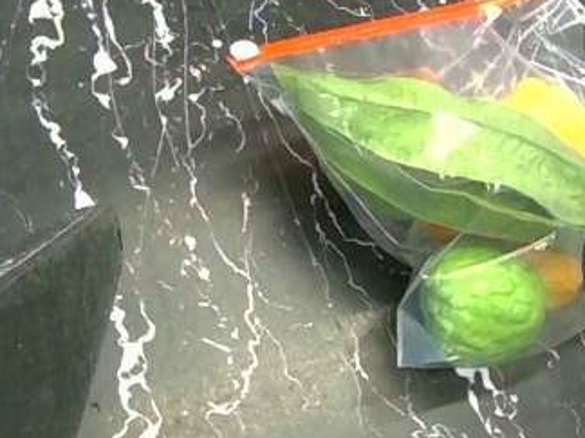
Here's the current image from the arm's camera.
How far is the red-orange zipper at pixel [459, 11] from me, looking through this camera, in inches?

about 20.3in

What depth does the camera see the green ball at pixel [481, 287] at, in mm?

about 425mm

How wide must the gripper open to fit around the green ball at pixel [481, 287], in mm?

about 70mm

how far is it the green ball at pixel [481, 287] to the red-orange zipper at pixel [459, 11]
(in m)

about 0.187m

